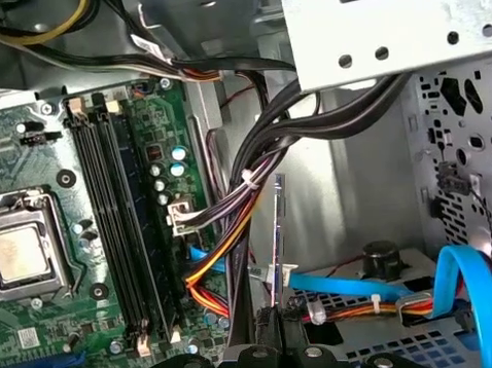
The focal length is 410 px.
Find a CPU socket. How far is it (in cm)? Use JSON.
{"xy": [16, 230], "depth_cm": 25.3}
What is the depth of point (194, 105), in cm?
25.5
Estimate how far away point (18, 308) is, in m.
0.26
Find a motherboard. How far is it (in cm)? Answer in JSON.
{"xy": [61, 260], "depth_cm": 25.9}
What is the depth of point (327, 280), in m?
0.23
